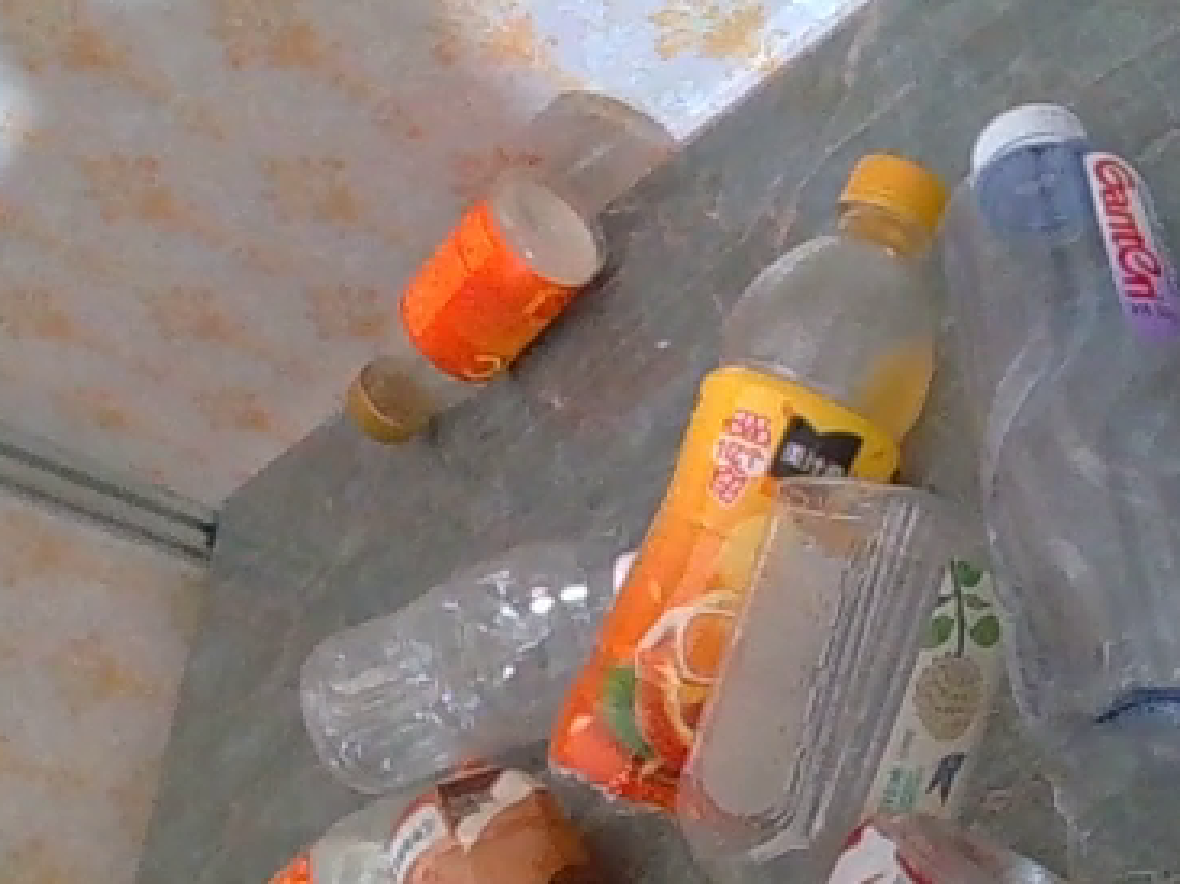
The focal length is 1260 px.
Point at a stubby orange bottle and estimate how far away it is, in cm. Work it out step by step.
Pixel: (817, 391)
Endpoints: (639, 802), (908, 163)
Size in pixels = √((908 - 639)² + (802 - 163)²) = 693 px
Actual size ≈ 20.1 cm
Distance from the camera = focal length · actual size / size in pixels = 1260 · 20.1 / 693 = 36.5 cm
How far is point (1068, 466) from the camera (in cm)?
27.6
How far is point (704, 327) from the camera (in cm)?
49.5
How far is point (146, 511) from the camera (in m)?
0.872
